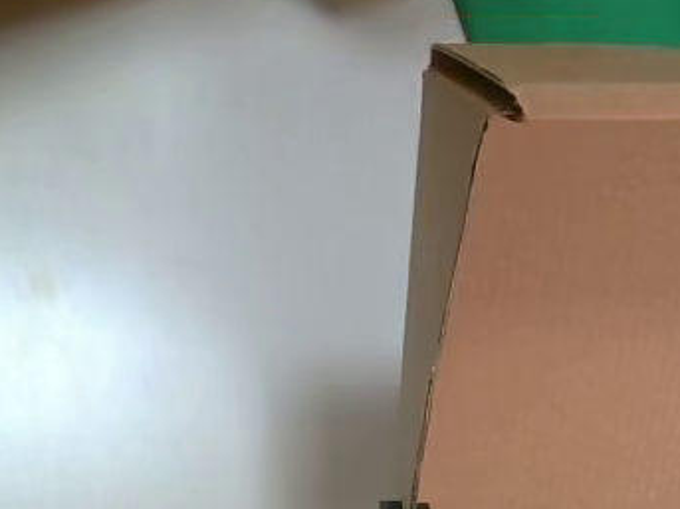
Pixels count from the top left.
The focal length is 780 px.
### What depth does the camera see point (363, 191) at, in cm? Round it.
About 40 centimeters.

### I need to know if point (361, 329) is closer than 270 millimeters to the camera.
no

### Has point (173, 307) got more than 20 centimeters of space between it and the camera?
yes

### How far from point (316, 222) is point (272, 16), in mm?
roughly 117 millimeters

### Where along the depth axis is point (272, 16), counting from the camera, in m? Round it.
Its depth is about 0.41 meters.

